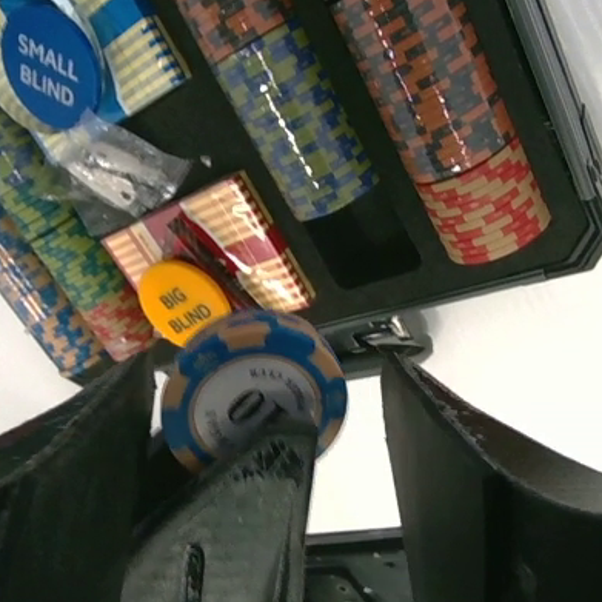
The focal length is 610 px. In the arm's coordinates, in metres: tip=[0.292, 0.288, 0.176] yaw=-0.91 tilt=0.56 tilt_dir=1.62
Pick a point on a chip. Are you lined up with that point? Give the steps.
Chip: at (259, 367)
Going straight down, the gripper lands at: (269, 365)
Offset right in the picture ~ 0.008 m
Offset up in the picture ~ 0.017 m
Picture right, in the arm's axes = (cos(yaw), sin(yaw)) = (cos(-0.91), sin(-0.91)) = (0.614, -0.790)
Picture up, in the arm's axes = (-sin(yaw), cos(yaw)) = (0.790, 0.614)
Move = offset right * picture right + offset up * picture up = 0.008 * (0.614, -0.790) + 0.017 * (0.790, 0.614) = (0.018, 0.004) m
Target = tip + move = (0.292, 0.288) + (0.018, 0.004) = (0.310, 0.292) m
Distance to move = sqrt(0.018**2 + 0.004**2) = 0.018 m
Lined up (within 0.02 m)? 0.018 < 0.02, so yes
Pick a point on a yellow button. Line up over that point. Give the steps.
Yellow button: at (180, 297)
Going straight down, the gripper lands at: (269, 365)
Offset right in the picture ~ -0.089 m
Offset up in the picture ~ -0.056 m, ignoring height (the point only appears above the landing spot because of the viewpoint)
Picture right, in the arm's axes = (cos(yaw), sin(yaw)) = (cos(-0.91), sin(-0.91)) = (0.614, -0.790)
Picture up, in the arm's axes = (-sin(yaw), cos(yaw)) = (0.790, 0.614)
Move = offset right * picture right + offset up * picture up = -0.089 * (0.614, -0.790) + (-0.056) * (0.790, 0.614) = (-0.099, 0.036) m
Target = tip + move = (0.292, 0.288) + (-0.099, 0.036) = (0.193, 0.324) m
Distance to move = sqrt((-0.099)**2 + 0.036**2) = 0.105 m
Lined up already (within 0.02 m)? 0.105 >= 0.02, so no
